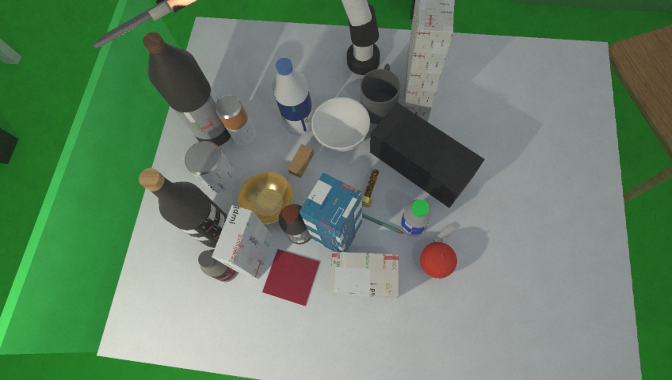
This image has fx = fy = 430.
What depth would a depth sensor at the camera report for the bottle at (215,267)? About 774 millimetres
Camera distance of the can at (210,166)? About 832 millimetres
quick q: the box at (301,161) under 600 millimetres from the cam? No
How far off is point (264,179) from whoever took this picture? About 914 millimetres
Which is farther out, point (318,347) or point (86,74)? Point (86,74)
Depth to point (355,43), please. About 907 millimetres
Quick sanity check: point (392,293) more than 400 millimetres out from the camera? Yes
